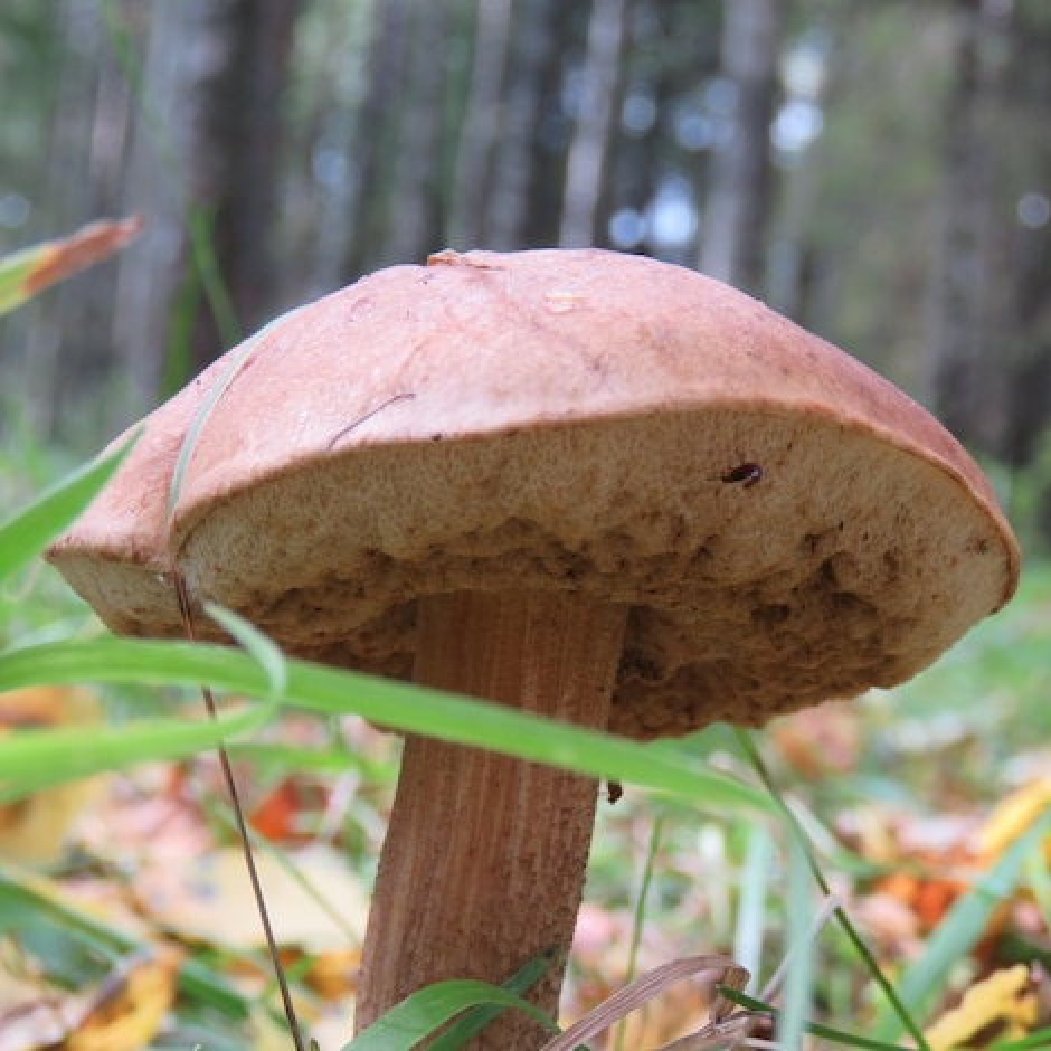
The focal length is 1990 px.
- viewer distance to the green grass blade near (x=964, y=924): 11.6 inches
- the mushroom stem depth from viewpoint: 10.4 inches
- the mushroom stem near (x=490, y=808) to the mushroom near (x=546, y=546) dist: 1.7 inches
- grip width for the mushroom: 4.5 inches
- the mushroom stem width, estimated: 1.0 inches
